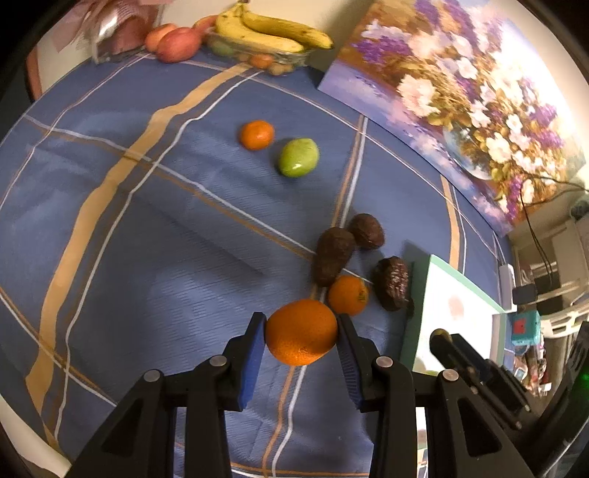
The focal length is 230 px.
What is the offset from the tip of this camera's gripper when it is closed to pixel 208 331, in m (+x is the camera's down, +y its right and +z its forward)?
(0.021, -0.068, 0.025)

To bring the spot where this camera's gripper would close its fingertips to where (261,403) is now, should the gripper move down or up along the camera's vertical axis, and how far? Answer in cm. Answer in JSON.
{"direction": "down", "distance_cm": 8.1}

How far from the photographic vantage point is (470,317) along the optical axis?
27.8cm

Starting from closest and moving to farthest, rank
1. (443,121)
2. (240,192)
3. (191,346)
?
(191,346), (240,192), (443,121)

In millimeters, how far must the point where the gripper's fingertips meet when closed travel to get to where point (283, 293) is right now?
58

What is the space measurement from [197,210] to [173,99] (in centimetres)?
17.5

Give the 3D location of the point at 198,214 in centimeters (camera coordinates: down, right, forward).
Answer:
(-3.7, -8.5, 17.8)

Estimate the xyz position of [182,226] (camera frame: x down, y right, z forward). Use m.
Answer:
(-0.027, -0.096, 0.171)

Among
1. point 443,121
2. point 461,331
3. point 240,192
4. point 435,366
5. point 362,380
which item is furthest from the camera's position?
point 443,121

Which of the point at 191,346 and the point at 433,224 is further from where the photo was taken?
the point at 433,224

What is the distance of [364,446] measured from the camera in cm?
16.4

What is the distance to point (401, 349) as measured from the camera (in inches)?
8.36

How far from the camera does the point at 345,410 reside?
17.3cm

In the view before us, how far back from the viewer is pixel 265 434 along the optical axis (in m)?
0.142

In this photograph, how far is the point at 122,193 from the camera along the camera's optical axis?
155 mm

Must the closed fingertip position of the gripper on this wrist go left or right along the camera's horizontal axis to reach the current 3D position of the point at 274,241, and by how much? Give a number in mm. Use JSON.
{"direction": "left", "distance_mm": 20}

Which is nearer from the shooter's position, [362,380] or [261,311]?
[362,380]

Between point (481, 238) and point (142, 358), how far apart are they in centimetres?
58.1

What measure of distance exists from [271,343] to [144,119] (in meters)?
0.270

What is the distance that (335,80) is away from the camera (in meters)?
0.286

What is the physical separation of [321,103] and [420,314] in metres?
0.325

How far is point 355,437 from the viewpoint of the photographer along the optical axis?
6.50 inches

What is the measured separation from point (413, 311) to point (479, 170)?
1.179ft

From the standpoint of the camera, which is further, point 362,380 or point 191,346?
point 191,346

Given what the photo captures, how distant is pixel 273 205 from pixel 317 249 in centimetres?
5.8

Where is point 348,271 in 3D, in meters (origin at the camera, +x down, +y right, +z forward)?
(0.014, 0.050, 0.217)

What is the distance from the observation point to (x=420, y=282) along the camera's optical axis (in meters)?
0.227
